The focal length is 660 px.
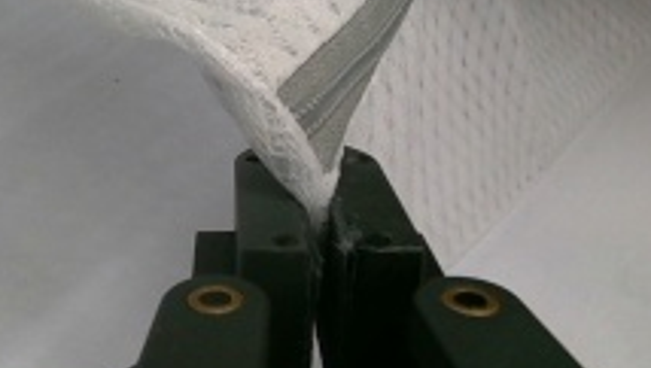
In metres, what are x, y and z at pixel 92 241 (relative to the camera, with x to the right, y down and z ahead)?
(-0.049, 0.012, 0.134)

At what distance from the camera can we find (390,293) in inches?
3.18

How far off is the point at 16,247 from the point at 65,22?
0.182ft

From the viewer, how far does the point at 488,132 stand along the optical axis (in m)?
0.209

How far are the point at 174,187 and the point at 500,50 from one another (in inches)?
4.98

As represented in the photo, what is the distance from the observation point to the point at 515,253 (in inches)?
7.88

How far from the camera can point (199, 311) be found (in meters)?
0.071

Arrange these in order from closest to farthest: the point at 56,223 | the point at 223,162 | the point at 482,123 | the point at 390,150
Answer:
the point at 56,223 < the point at 223,162 < the point at 390,150 < the point at 482,123

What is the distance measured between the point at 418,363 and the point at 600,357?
0.149 m

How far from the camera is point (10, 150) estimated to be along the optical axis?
0.132 m

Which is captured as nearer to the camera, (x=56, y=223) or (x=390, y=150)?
(x=56, y=223)

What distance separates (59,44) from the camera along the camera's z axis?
14.5cm

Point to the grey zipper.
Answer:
[351,80]

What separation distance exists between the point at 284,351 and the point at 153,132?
0.278 ft

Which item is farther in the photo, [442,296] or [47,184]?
[47,184]

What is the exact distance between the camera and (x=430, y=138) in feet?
0.637

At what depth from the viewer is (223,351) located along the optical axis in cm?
6.5

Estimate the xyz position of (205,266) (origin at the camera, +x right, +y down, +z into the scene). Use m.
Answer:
(-0.017, 0.011, 0.089)
